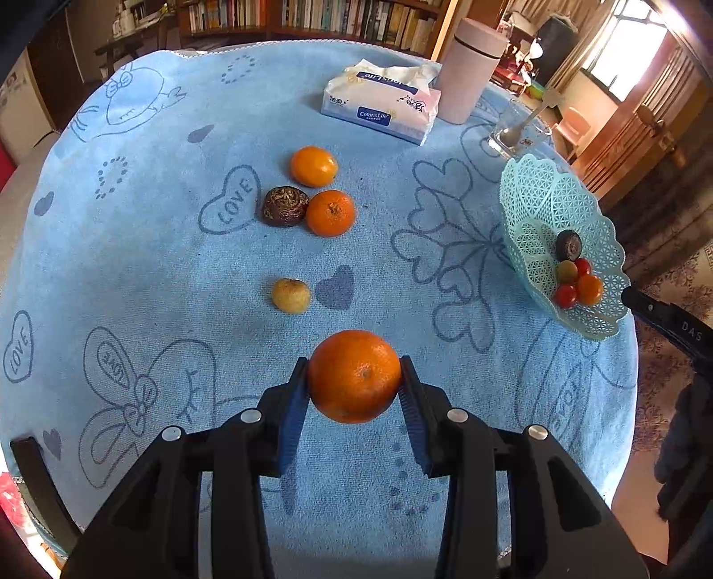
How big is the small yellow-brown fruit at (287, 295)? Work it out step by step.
Physical size ≈ 2.8 cm
Endpoints: (271, 294), (310, 298)
Size in the image = √((310 - 271)² + (298 - 294)²) = 39 px
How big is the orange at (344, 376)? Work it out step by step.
Physical size ≈ 3.6 cm
Endpoints: (307, 376), (400, 376)
Size in the image = 400 - 307 = 93 px
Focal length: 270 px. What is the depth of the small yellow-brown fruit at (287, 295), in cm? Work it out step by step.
Distance from the camera = focal length × physical size / size in the image = 270 × 2.8 / 39 = 19.4 cm
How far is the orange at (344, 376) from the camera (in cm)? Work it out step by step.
Distance from the camera = focal length × physical size / size in the image = 270 × 3.6 / 93 = 10.5 cm
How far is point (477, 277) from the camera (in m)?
0.23
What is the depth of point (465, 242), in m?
0.24
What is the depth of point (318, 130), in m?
0.27
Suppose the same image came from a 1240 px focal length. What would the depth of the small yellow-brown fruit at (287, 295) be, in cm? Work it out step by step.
Distance from the camera = focal length × physical size / size in the image = 1240 × 2.8 / 39 = 89.0 cm
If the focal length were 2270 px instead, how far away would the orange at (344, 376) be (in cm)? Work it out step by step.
Distance from the camera = focal length × physical size / size in the image = 2270 × 3.6 / 93 = 87.9 cm
